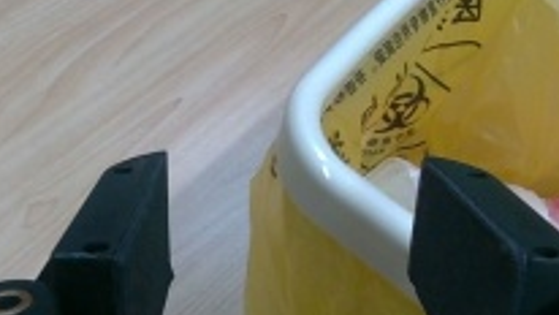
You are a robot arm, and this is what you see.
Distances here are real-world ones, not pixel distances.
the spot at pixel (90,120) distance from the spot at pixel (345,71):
8 inches
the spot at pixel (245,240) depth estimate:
12 inches
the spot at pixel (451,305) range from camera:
4 inches
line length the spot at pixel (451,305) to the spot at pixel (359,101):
4 inches
